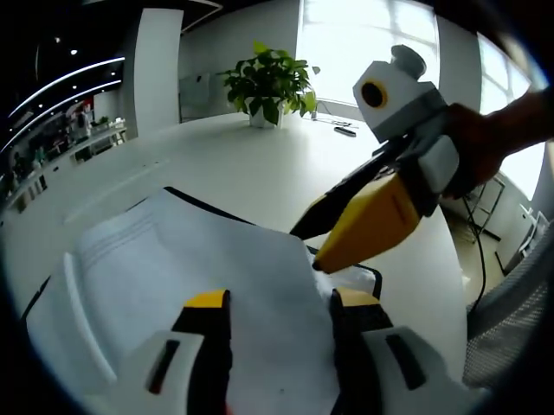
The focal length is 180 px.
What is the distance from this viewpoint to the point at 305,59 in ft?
5.587

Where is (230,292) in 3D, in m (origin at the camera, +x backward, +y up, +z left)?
(-0.118, -0.062, 0.035)

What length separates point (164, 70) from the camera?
1.627 meters

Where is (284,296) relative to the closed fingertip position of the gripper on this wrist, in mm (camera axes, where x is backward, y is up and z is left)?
(-1, -4, 0)

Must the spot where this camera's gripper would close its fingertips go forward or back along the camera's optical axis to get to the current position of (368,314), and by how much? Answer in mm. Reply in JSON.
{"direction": "back", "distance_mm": 45}

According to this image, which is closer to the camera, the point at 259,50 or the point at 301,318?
the point at 301,318

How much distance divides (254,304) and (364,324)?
2.95 inches

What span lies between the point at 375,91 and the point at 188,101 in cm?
348.1

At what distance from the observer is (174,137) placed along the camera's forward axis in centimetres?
55.6

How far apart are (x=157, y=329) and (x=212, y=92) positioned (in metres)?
3.181

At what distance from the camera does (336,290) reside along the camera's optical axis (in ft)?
0.342

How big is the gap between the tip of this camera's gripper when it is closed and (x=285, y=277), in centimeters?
1.5

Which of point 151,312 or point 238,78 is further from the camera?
point 238,78

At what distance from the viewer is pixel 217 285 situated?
0.122m

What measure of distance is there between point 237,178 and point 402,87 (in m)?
0.257

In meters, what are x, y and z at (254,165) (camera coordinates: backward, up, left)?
(-0.334, 0.078, 0.047)

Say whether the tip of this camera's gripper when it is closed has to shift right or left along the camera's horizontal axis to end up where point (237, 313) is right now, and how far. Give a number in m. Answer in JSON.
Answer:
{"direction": "left", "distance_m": 0.032}

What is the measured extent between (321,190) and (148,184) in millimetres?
297

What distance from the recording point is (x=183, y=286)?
0.116 metres

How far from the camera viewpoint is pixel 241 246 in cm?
15.8

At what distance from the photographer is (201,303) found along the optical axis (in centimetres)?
8.4

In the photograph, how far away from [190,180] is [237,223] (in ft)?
0.508

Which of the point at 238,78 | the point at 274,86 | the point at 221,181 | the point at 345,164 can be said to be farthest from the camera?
the point at 238,78

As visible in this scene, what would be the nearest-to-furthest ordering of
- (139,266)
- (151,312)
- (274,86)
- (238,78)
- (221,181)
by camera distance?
(151,312), (139,266), (221,181), (274,86), (238,78)

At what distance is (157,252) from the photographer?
14.0 cm

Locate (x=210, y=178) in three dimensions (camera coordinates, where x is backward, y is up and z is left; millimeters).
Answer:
(-285, 47, 115)

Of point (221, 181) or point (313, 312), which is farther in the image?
point (221, 181)
